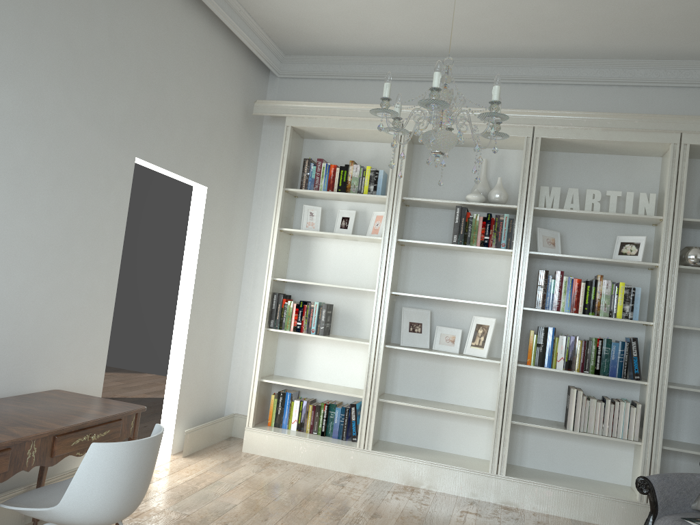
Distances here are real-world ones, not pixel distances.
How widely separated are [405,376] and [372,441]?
0.62 metres

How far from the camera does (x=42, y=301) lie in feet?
10.1

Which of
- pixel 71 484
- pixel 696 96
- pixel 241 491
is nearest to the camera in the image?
pixel 71 484

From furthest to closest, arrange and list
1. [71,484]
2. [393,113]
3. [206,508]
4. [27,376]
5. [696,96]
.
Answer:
[696,96]
[206,508]
[27,376]
[393,113]
[71,484]

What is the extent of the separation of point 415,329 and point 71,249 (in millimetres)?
2564

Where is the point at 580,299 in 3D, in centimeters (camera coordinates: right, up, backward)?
(164, -26, -432)

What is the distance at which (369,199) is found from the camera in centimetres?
491

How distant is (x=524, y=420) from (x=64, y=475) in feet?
10.00

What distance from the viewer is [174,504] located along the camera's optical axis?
3505mm

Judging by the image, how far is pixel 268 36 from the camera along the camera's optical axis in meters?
4.93

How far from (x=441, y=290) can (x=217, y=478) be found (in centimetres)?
219

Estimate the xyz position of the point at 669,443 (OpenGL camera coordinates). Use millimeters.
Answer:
(2205, -1252, -4182)

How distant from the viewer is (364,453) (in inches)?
178

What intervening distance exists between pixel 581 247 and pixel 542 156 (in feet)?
2.53

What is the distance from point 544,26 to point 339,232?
84.5 inches

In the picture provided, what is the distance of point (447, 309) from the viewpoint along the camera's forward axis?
190 inches

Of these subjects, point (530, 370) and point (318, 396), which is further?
point (318, 396)

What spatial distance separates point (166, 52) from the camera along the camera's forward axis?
389cm

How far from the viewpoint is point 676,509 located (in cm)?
316

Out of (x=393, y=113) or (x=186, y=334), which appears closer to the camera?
(x=393, y=113)

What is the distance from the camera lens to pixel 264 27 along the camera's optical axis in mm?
4773

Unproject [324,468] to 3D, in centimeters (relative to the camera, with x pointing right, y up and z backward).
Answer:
(-19, -156, -459)
